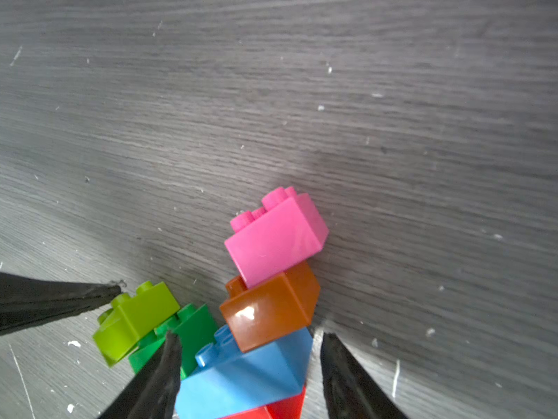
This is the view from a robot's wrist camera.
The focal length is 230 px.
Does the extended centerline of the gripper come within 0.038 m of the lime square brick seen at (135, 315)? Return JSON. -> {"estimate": false}
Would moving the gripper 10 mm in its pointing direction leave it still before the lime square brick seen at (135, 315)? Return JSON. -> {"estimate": true}
